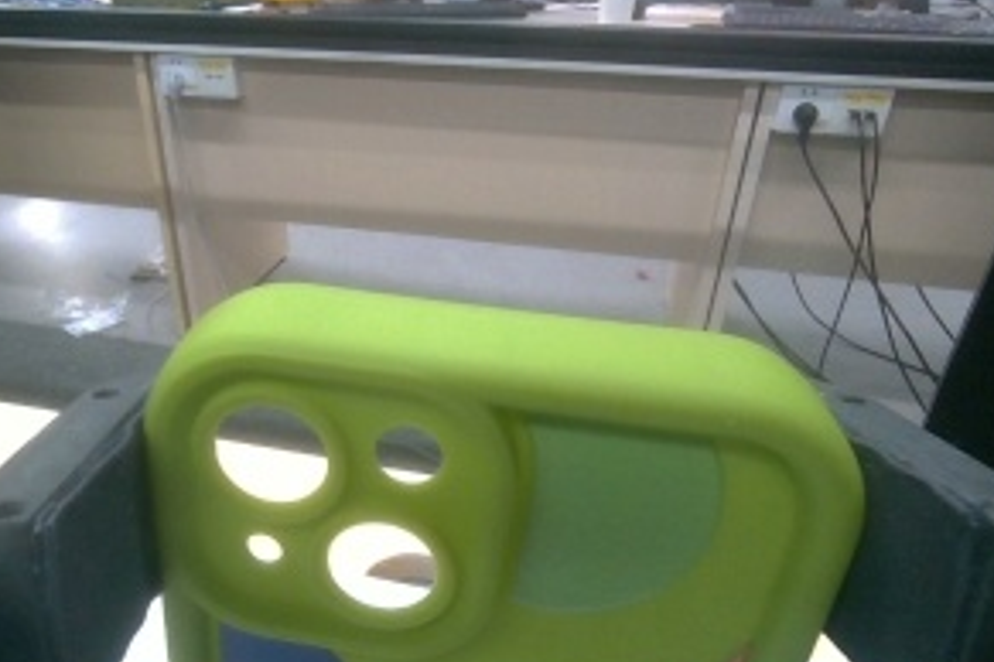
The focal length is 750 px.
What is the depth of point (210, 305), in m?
1.870
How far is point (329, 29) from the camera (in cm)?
96.9
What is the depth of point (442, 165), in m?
1.498
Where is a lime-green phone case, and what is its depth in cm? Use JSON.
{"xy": [544, 605], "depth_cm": 8.5}
